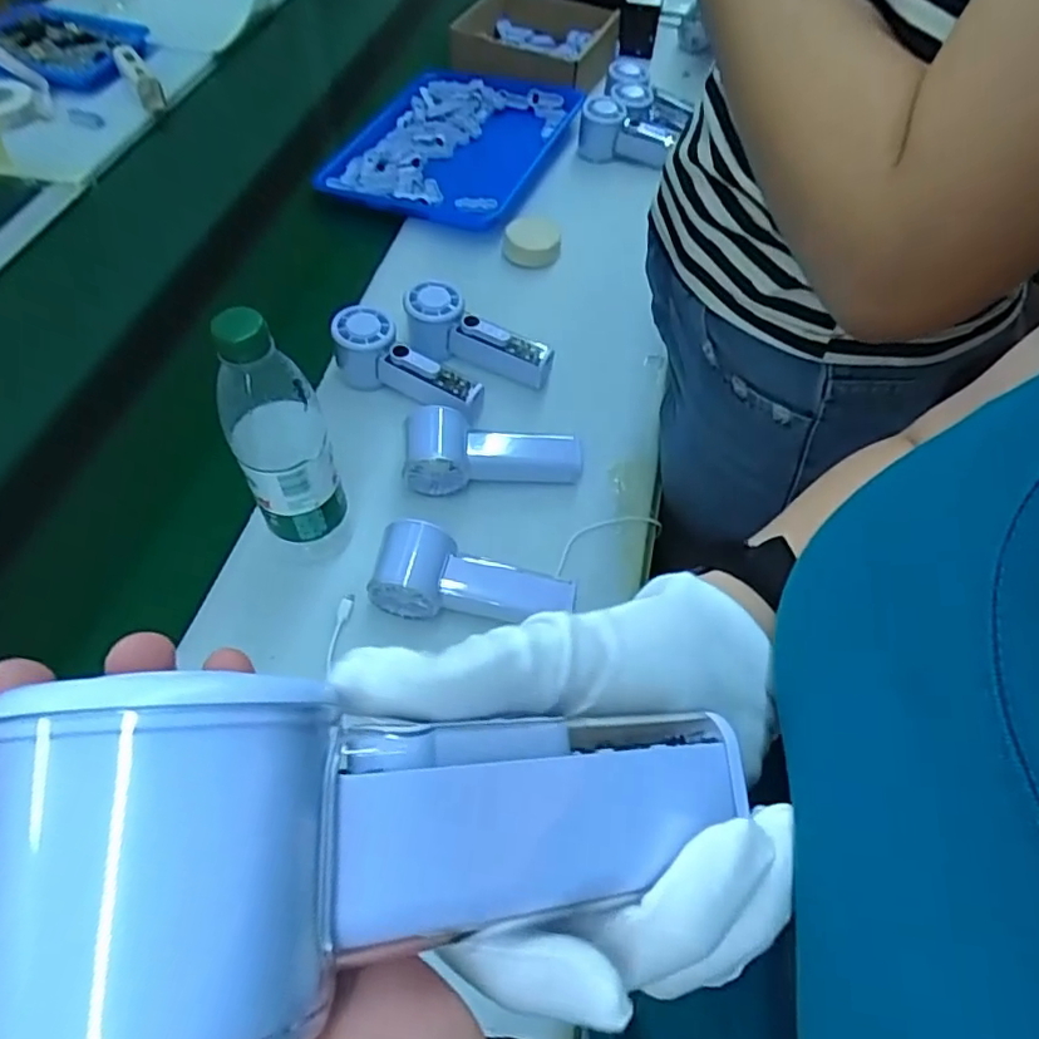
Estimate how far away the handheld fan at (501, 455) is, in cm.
61.8
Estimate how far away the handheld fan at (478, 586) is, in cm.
54.1
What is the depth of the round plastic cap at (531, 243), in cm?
81.6
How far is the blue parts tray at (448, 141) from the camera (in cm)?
93.5
